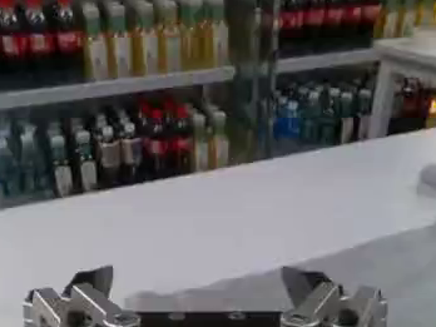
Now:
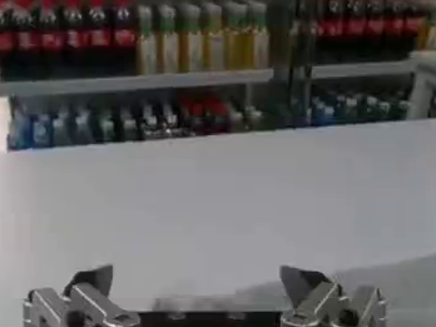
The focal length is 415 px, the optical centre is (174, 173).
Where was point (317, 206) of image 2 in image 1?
[374, 278]
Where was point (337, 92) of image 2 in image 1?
[297, 83]
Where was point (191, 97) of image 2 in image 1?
[147, 101]
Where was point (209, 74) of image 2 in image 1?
[167, 76]
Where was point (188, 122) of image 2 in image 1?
[147, 129]
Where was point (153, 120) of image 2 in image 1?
[109, 131]
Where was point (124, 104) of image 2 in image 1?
[74, 114]
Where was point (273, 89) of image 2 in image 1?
[237, 88]
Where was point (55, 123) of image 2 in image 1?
out of view
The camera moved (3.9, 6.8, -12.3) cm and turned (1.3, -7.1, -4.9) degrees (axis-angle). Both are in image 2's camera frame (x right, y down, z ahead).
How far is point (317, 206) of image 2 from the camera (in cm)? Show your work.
Same point in image 1: (374, 278)
Lens distortion: small
Corrected for the turn = (374, 278) rotated by (-1.3, 7.1, 4.9) degrees = (432, 316)
Parallax in x = 432 - 317 = 115 px
Pixels from centre = 432 - 174 = 258 px
Depth = (focal length * move right - pixels from centre * move ahead) / parallax = (415 * 3.9 - 258 * (-12.3)) / 115 = (1618.5 - (-3173.4)) / 115 = 4791.9 / 115 = 41.7 cm
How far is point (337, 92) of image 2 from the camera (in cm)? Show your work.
Same point in image 1: (297, 83)
Lens distortion: small
Corrected for the turn = (297, 83) rotated by (-1.3, 7.1, 4.9) degrees = (362, 102)
Parallax in x = 362 - 337 = 25 px
Pixels from centre = 362 - 174 = 188 px
Depth = (focal length * move right - pixels from centre * move ahead) / parallax = (415 * 3.9 - 188 * (-12.3)) / 25 = (1618.5 - (-2312.4)) / 25 = 3930.9 / 25 = 157.2 cm
